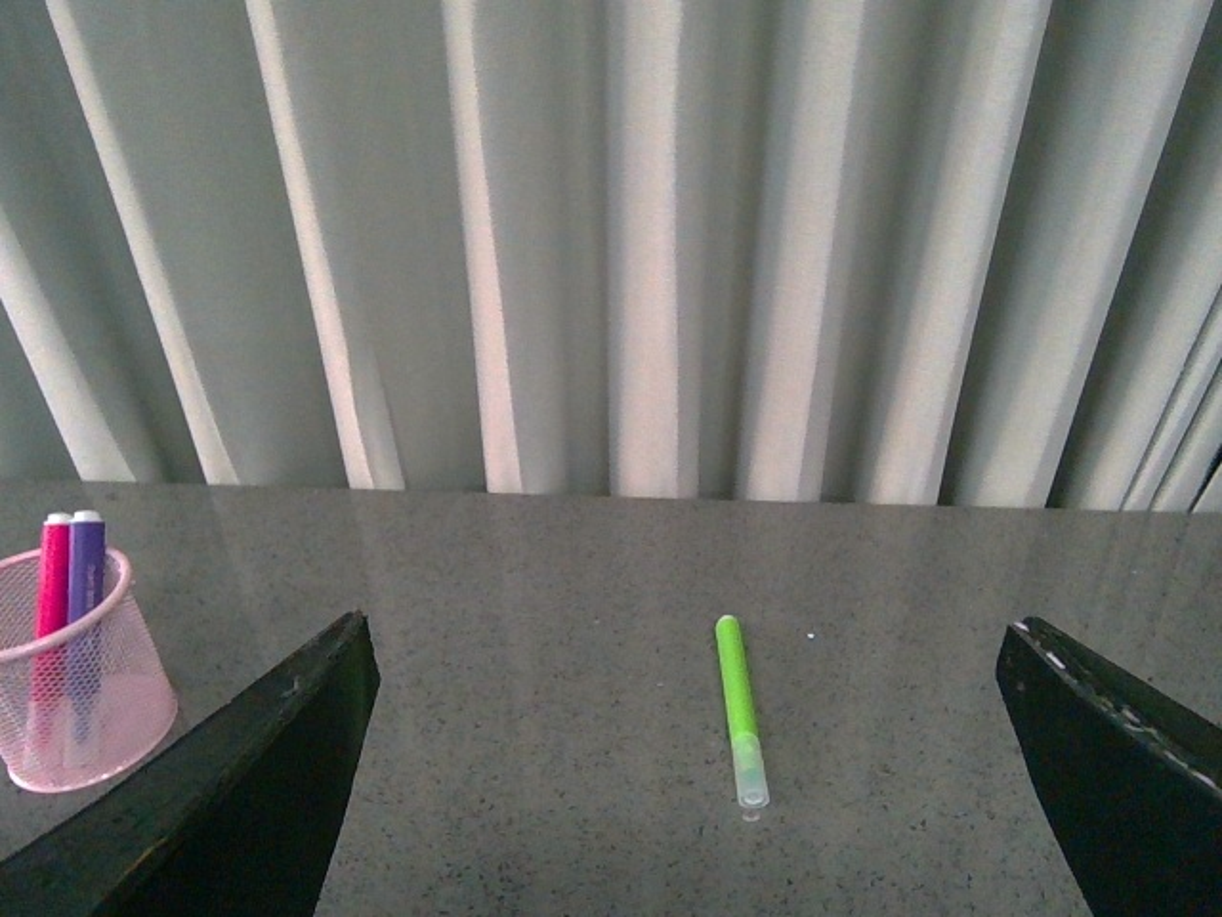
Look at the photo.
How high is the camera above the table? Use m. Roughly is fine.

0.33 metres

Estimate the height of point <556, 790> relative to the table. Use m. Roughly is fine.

0.00 metres

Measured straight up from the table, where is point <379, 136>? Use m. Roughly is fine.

0.29 metres

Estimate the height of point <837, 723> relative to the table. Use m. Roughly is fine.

0.00 metres

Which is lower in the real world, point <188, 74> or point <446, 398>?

point <446, 398>

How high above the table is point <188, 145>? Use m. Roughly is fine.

0.28 metres

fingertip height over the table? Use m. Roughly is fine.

0.27 metres

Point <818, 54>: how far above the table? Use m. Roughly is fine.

0.34 metres

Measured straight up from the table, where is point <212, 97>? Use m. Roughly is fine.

0.31 metres

